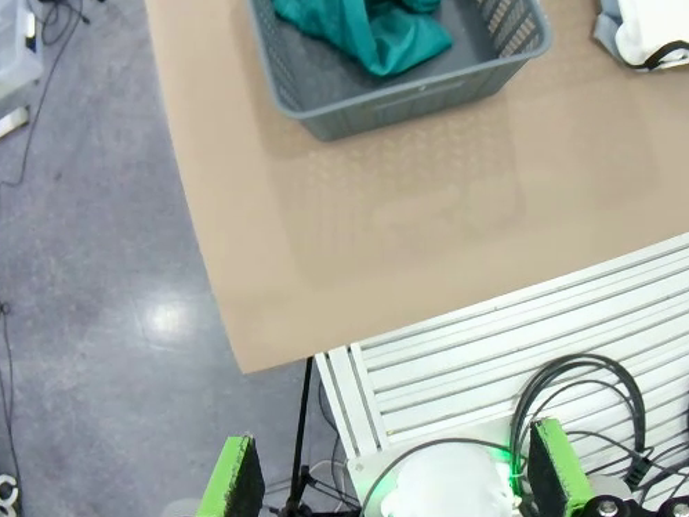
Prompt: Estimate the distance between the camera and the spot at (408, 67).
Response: About 1.5 ft

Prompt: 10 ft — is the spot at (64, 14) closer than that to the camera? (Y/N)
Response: Y

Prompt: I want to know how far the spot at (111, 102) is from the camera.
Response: About 4.7 ft

